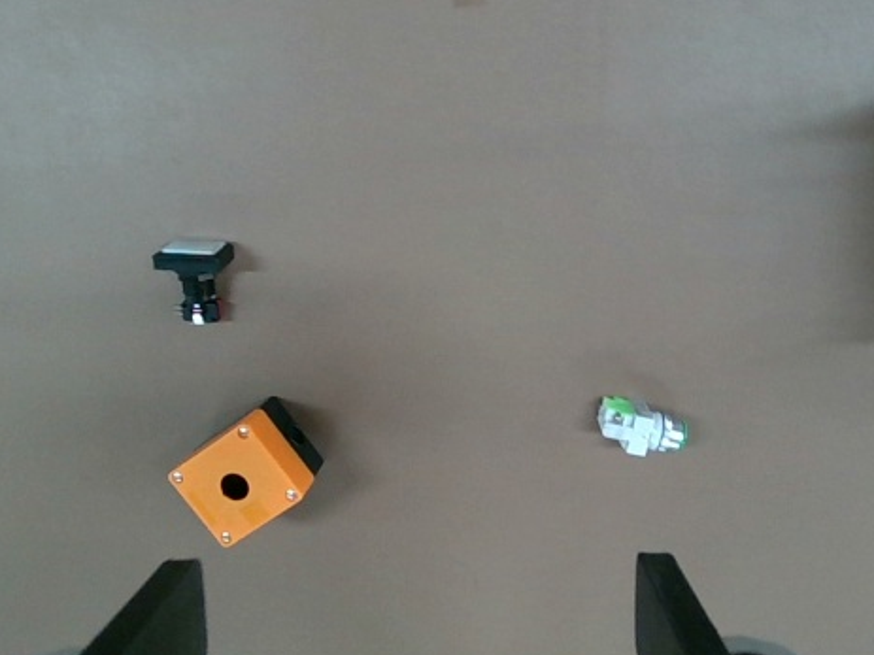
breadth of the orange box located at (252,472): 9 cm
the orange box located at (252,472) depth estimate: 53 cm
